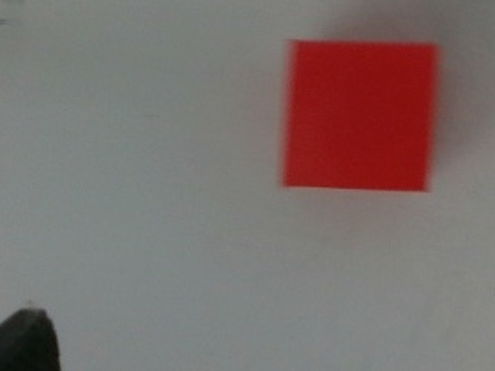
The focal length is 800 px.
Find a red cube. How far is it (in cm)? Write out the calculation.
Location: (359, 83)
Opposite edges: (357, 188), (363, 44)
Size in pixels = √((363 - 357)² + (188 - 44)²) = 144 px
Physical size ≈ 4.8 cm
Distance = focal length × physical size / size in pixels = 800 × 4.8 / 144 = 26.7 cm
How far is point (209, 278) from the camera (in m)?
0.32
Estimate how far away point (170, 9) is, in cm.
31.9
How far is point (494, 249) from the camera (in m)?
0.31
